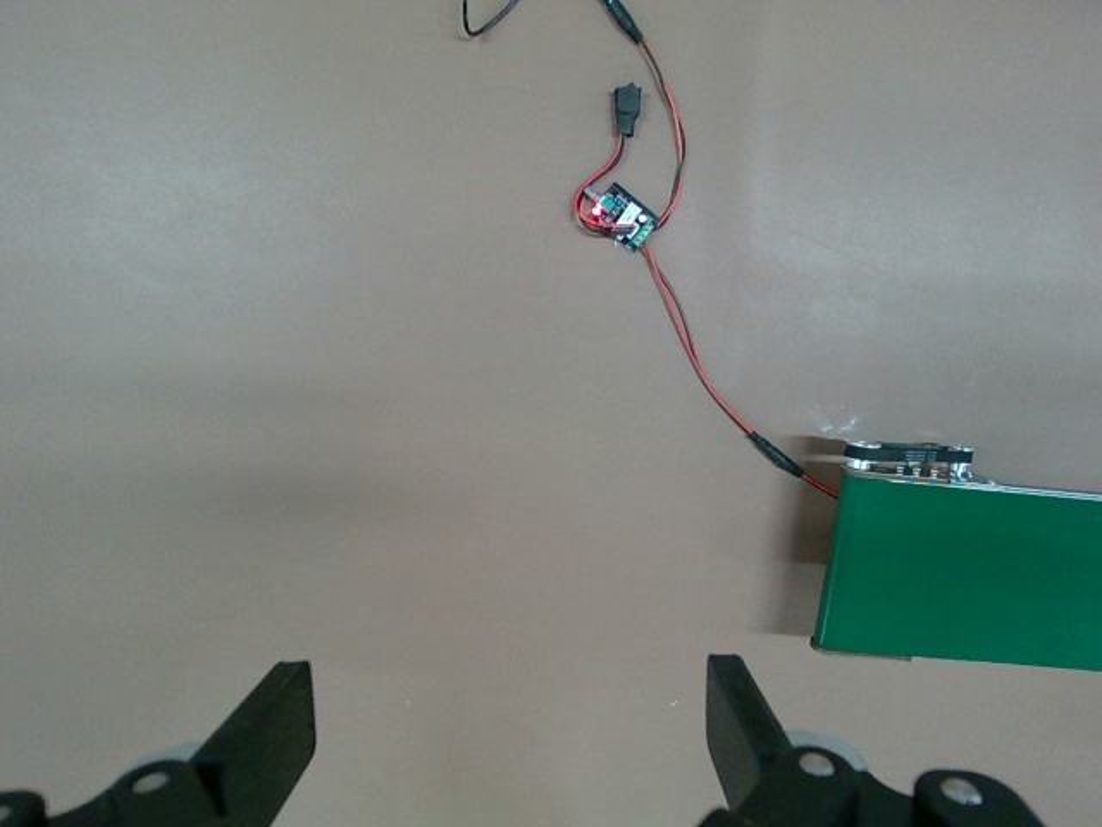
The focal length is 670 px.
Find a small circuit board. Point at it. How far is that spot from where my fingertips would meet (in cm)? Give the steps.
Where the fingertips would meet: at (514, 673), depth: about 16.4 cm
Small circuit board: at (617, 207), depth: about 54.5 cm
Ahead = object depth - fingertip depth = 54.5 - 16.4 = 38.1 cm
Right of the fingertips: about 6.0 cm
Down from the fingertips: about -23.7 cm
Distance = sqrt(ahead^2 + right^2 + down^2) = sqrt(38.1^2 + 6.0^2 + (-23.7)^2) = 45.3 cm
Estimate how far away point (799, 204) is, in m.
0.559
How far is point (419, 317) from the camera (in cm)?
56.8
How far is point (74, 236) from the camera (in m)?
0.548
